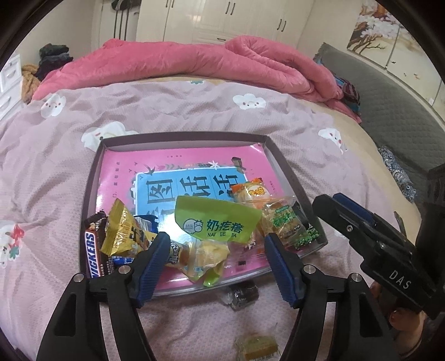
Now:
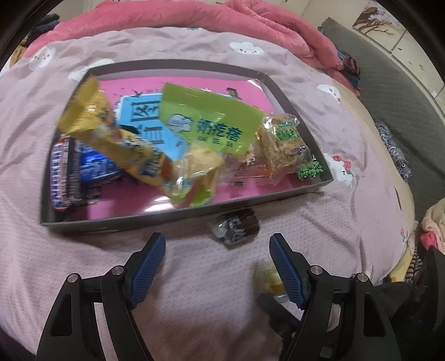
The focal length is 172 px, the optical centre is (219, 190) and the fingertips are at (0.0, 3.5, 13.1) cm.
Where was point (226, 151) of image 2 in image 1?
[231, 240]
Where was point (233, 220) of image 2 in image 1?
[238, 292]
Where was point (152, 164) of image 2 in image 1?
[173, 256]
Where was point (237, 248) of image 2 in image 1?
[241, 309]
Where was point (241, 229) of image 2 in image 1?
[243, 298]
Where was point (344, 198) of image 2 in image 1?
[340, 254]
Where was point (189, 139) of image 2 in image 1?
[201, 238]
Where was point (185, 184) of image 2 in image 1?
[199, 270]
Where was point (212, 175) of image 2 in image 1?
[220, 264]
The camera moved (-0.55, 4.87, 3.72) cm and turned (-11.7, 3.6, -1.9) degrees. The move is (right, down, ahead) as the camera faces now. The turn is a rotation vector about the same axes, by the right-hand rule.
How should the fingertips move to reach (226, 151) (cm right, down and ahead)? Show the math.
Match in image 1: (231, 240)
Lens distortion: small
Corrected for the turn = (231, 240) rotated by (11.7, -3.6, 1.9) degrees = (219, 204)
Parallax in y = 204 - 151 = 53 px
Pixels from centre = 204 - 190 = 14 px
Depth = (focal length * move down - pixels from centre * move ahead) / parallax = (172 * 4.87 - 14 * 3.72) / 53 = (837.64 - 52.08) / 53 = 785.56 / 53 = 14.8 cm
Right of the camera = (x - centre x) * depth / focal length = (226 - 219) * 14.8 / 172 = 0.6 cm
Down from the camera = (y - centre y) * depth / focal length = (151 - 190) * 14.8 / 172 = -3.4 cm
Offset = (right, down, depth) - fingertips = (0.6, -3.4, 14.8) - (0.0, 3.5, 13.1) = (0.6, -6.9, 1.7) cm
Is that point where the fingertips would close? no
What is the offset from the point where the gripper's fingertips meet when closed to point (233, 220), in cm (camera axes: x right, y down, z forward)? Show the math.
Match in image 1: (238, 292)
Lens distortion: too large to triangulate
Estimated depth ~ 13.9 cm
Right of the camera = (x - centre x) * depth / focal length = (233 - 219) * 13.9 / 172 = 1.1 cm
Down from the camera = (y - centre y) * depth / focal length = (220 - 190) * 13.9 / 172 = 2.4 cm
Offset = (right, down, depth) - fingertips = (1.1, 2.4, 13.9) - (0.0, 3.5, 13.1) = (1.1, -1.1, 0.8) cm
Is that point where the fingertips would close? maybe
